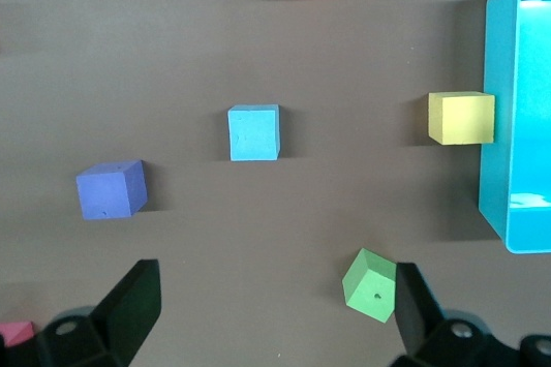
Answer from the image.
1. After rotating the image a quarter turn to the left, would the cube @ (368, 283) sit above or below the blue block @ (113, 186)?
above
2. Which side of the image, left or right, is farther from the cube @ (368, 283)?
left
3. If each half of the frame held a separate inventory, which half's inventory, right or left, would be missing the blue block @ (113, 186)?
right
